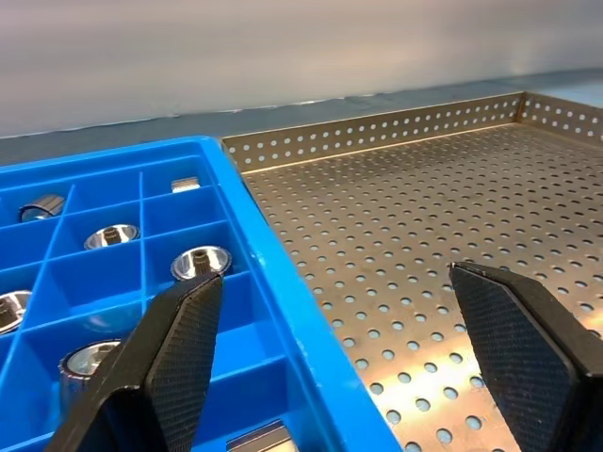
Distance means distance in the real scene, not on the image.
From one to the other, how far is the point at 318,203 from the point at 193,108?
333 millimetres

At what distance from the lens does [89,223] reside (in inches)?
9.38

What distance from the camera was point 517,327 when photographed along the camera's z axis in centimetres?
7.4

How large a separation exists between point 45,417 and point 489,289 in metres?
0.179

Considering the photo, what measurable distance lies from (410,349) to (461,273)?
0.348 ft

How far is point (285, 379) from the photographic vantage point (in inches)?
5.64

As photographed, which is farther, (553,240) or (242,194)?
(553,240)

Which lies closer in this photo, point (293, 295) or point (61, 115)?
point (293, 295)

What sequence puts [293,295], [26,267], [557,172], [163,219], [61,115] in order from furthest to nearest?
[61,115] > [557,172] > [163,219] > [26,267] > [293,295]

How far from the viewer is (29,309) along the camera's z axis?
16.3cm

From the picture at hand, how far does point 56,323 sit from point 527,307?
0.175m

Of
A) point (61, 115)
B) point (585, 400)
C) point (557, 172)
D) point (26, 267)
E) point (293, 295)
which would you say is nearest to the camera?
point (585, 400)

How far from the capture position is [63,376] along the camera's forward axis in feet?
0.471

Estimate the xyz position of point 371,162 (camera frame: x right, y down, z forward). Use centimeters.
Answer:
(7.3, -6.9, 39.6)

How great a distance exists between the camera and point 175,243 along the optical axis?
21.4 centimetres

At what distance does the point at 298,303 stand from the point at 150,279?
9.8 centimetres

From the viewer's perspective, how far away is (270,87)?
1.876 ft

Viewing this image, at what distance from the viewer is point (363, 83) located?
0.610 metres

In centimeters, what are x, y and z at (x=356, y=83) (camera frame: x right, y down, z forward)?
(8.8, -23.5, 60.7)

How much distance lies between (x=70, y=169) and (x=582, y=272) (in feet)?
1.189

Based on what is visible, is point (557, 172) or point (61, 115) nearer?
point (557, 172)

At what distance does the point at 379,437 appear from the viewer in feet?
0.310

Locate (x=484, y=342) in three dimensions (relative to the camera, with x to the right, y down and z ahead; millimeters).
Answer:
(43, 27, 88)
